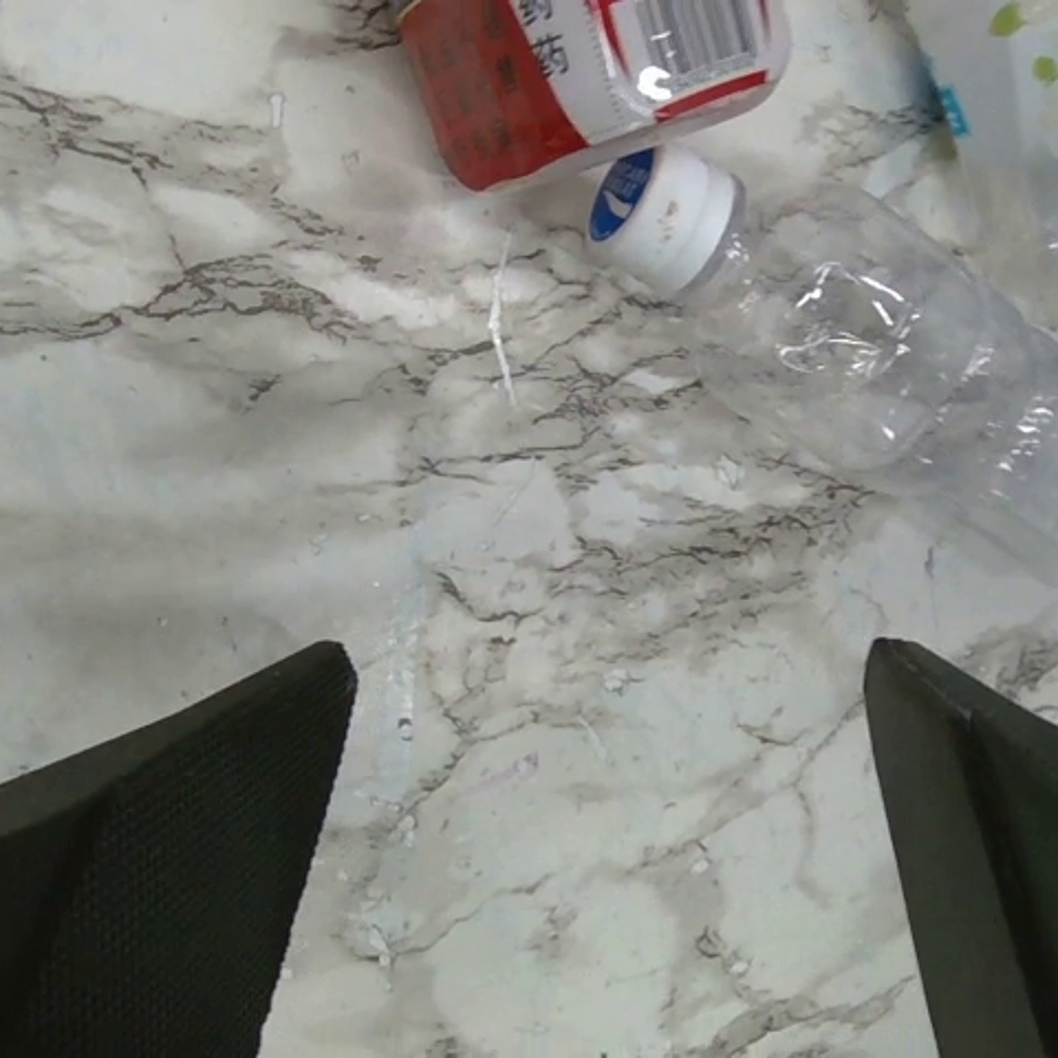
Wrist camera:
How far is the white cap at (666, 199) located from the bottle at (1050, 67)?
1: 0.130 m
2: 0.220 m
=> 1: 0.130 m
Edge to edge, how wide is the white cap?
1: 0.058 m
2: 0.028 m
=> 2: 0.028 m
